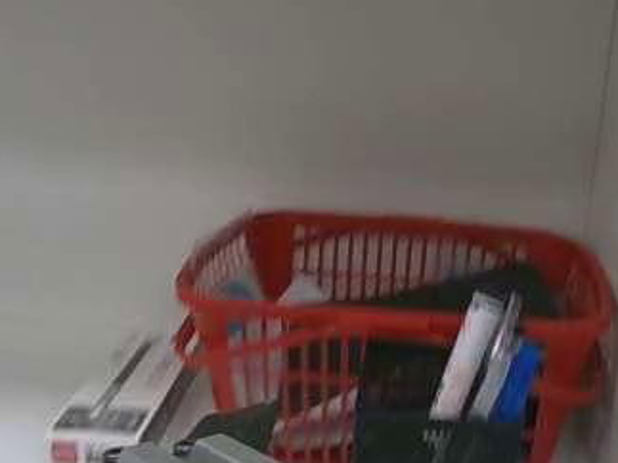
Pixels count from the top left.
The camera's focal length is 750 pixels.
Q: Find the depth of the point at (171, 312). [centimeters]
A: About 62.4 cm.
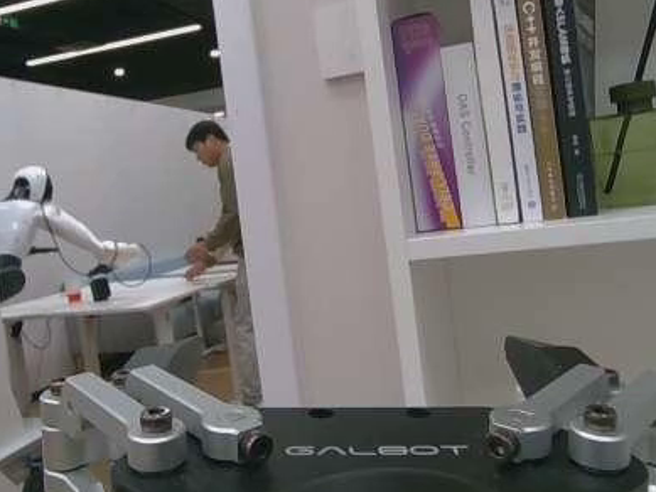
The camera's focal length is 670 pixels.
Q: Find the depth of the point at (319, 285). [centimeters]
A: About 86.6 cm.
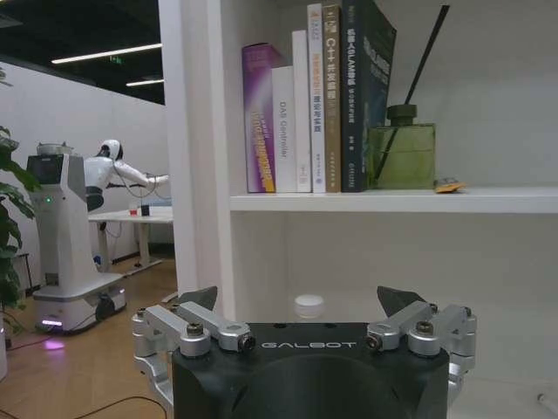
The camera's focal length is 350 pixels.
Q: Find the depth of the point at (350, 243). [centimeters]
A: About 64.6 cm.
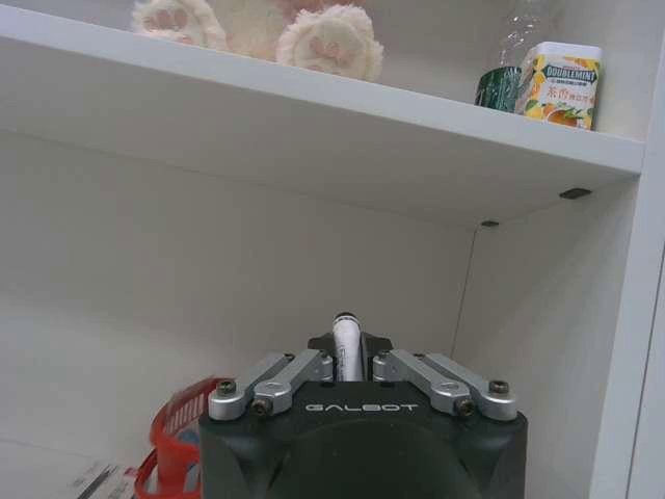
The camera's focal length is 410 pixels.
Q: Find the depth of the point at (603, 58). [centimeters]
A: About 27.3 cm.
